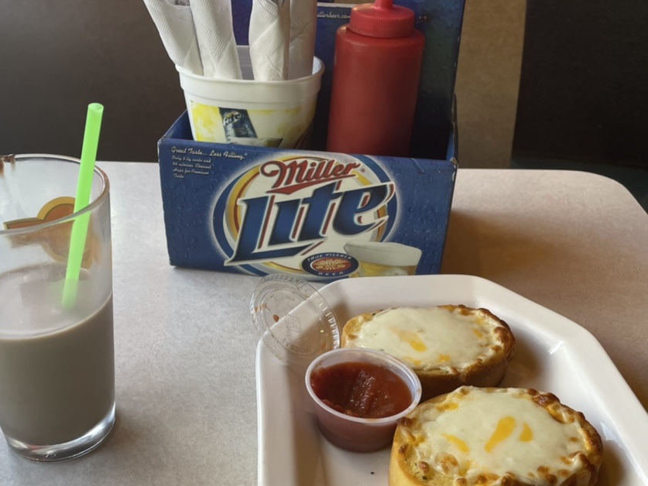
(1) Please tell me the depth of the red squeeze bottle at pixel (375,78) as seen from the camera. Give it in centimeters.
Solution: Roughly 63.3 cm.
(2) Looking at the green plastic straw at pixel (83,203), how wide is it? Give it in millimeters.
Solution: My estimate is 6 mm.
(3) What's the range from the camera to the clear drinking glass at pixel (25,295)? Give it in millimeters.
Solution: About 502 mm from the camera.
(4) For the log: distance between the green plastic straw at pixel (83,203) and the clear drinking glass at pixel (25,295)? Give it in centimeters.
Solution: Straight line: 5.4 cm.
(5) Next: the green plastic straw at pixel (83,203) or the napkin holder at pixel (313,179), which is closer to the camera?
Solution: I'd say the green plastic straw.
